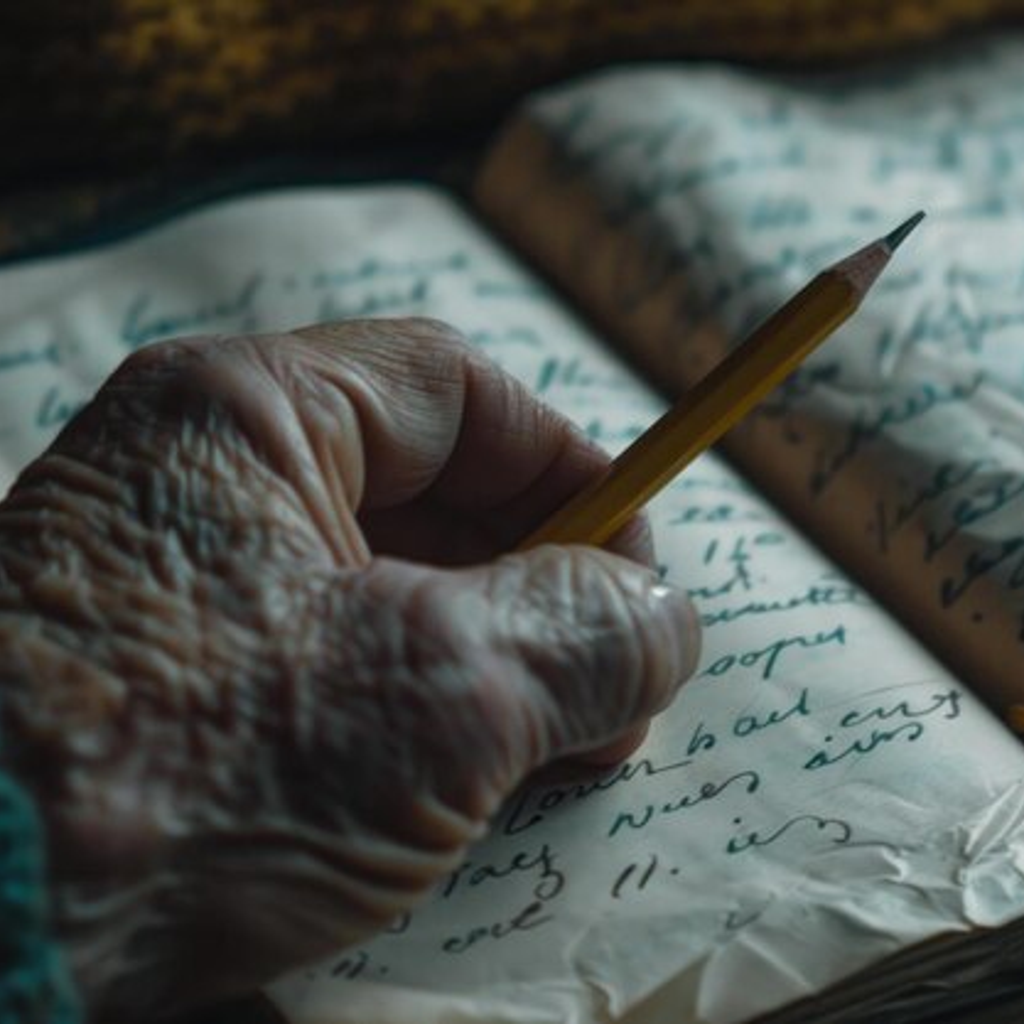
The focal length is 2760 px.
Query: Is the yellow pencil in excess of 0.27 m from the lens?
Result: Yes
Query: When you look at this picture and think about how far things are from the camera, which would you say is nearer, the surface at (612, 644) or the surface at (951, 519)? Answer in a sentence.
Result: The surface at (612, 644) is in front.
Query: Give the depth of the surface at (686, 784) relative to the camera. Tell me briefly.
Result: Depth: 0.402 m.
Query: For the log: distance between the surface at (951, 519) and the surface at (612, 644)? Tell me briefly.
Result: Around 0.100 m.
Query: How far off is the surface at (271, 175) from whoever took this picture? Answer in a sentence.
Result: I'd estimate 0.530 m.
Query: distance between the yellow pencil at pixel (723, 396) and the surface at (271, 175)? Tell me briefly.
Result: ~0.169 m
